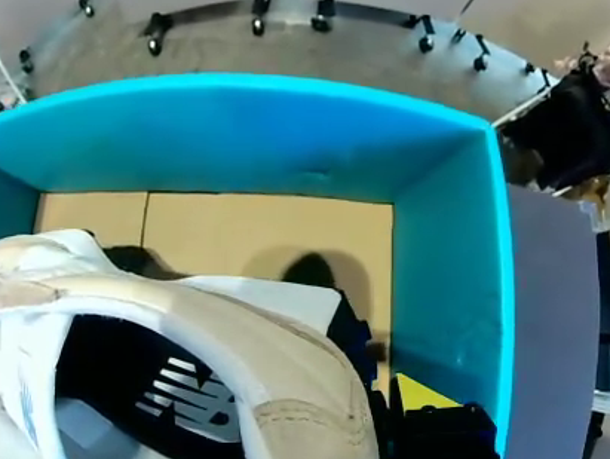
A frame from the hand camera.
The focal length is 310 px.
camera depth of point (202, 248): 24.0 cm.
point (542, 431) to point (521, 372) dist: 9.9 cm.
point (382, 52) depth from viewpoint: 129.7 cm.
range point (411, 149) to point (202, 248): 17.0 cm.
point (382, 52)–point (247, 235) distance: 140.8 cm.
point (411, 149) z-depth: 16.6 cm.
farther item, point (247, 235) vs point (217, 31): Point (217, 31).
depth of point (542, 431): 22.8 cm.
